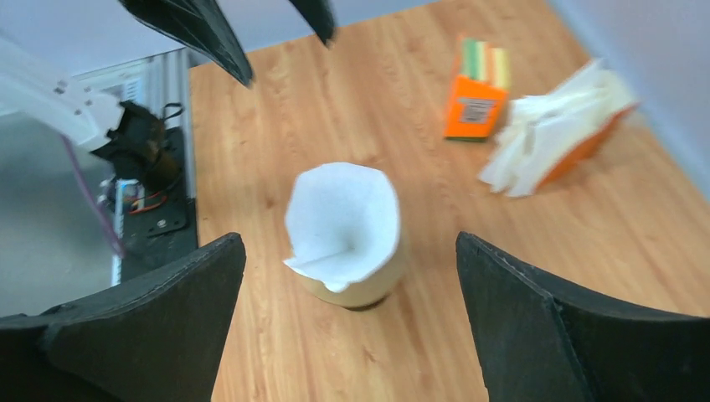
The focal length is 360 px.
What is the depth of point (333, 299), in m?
0.341
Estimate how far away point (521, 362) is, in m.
0.093
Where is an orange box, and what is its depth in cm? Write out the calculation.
Pixel: (475, 92)
Endpoints: (472, 140), (486, 41)
Size in pixels = sqrt((486 - 472)**2 + (140 - 41)**2) = 100 px
Physical size ~ 14.3 cm
Depth = focal length * physical size / size in pixels = 360 * 14.3 / 100 = 51.5 cm
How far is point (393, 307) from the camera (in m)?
0.470
